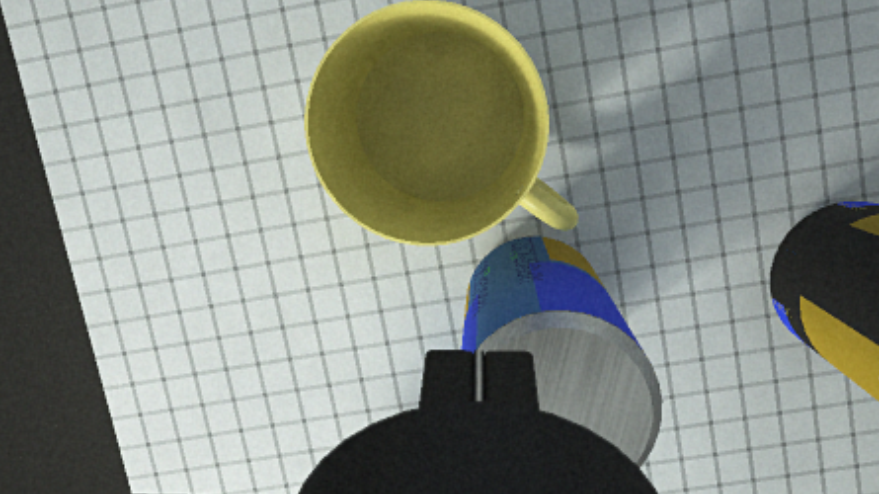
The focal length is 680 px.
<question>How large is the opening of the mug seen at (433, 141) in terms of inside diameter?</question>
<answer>approximately 3 inches</answer>
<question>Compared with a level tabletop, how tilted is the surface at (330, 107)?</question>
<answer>approximately 88 degrees</answer>
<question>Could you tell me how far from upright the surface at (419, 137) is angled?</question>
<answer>approximately 90 degrees</answer>
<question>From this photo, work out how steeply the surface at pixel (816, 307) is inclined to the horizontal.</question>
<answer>approximately 90 degrees</answer>
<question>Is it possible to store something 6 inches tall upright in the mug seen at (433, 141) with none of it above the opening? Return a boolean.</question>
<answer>false</answer>
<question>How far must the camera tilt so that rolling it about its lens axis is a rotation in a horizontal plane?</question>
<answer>approximately 13 degrees</answer>
